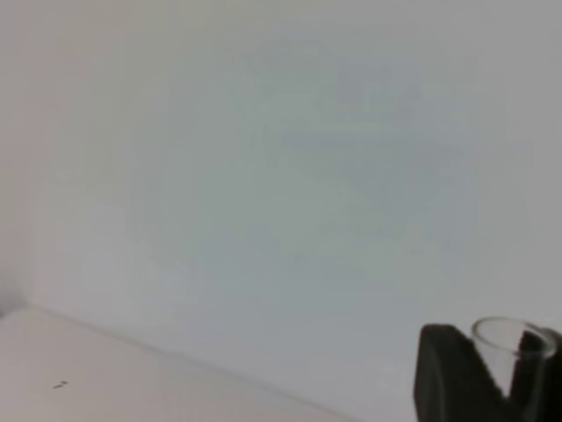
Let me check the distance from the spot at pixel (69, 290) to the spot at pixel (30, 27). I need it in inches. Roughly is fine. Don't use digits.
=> Ten inches
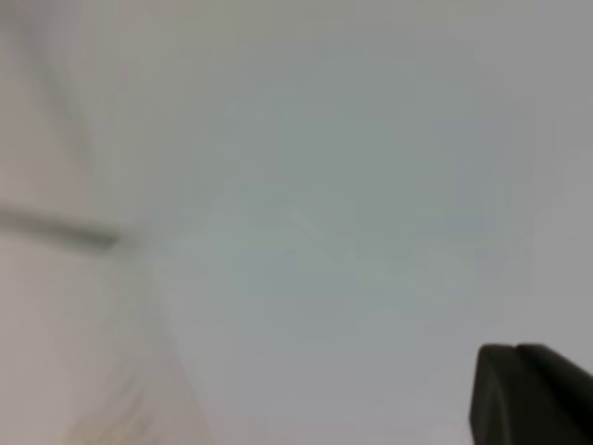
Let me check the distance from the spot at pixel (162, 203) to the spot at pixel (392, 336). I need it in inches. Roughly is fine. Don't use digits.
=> Fourteen inches
